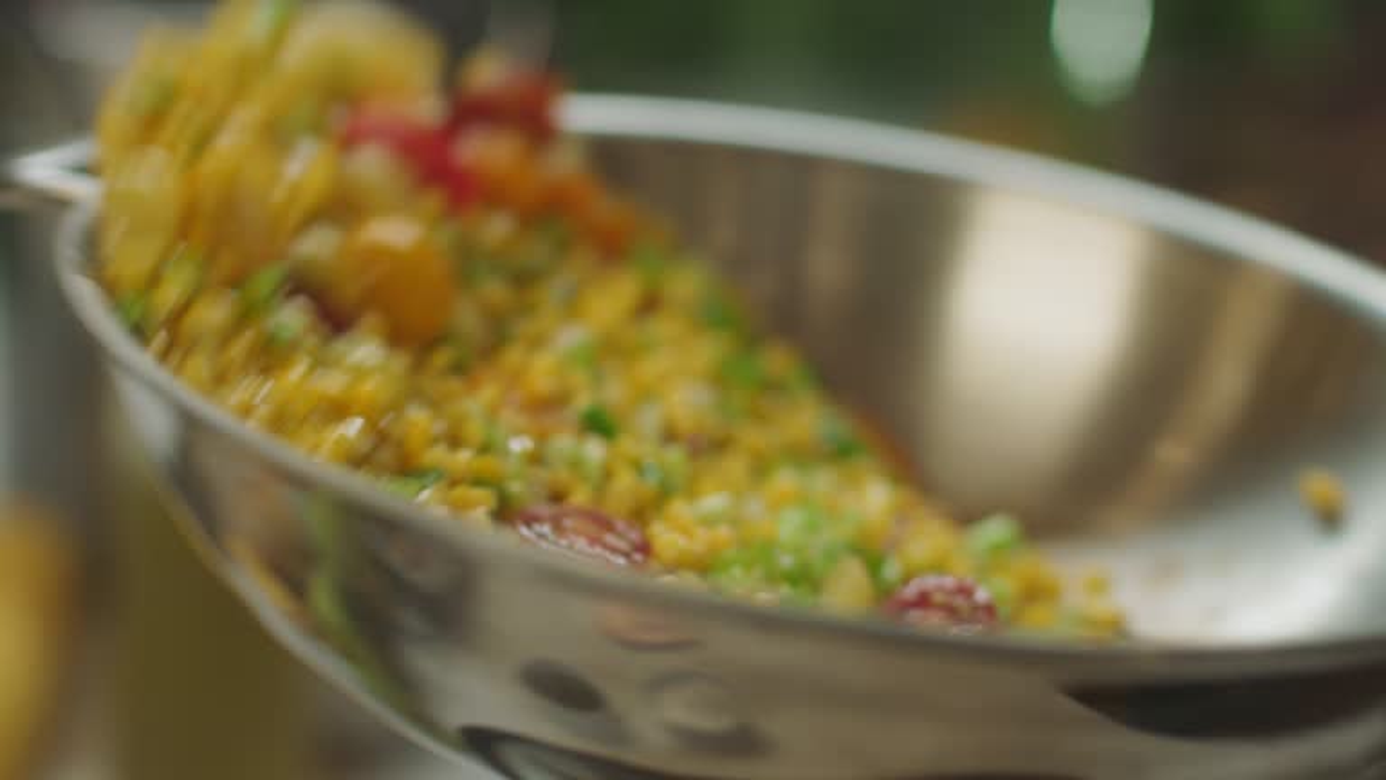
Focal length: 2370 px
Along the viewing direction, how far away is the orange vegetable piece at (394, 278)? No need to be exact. 19 inches
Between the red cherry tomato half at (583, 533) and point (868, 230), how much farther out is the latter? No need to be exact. 6 inches
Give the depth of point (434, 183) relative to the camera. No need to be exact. 22 inches
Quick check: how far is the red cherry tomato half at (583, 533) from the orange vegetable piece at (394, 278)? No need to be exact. 4 inches
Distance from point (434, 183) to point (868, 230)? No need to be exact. 4 inches
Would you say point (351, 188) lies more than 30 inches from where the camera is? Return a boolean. false
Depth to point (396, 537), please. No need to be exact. 14 inches
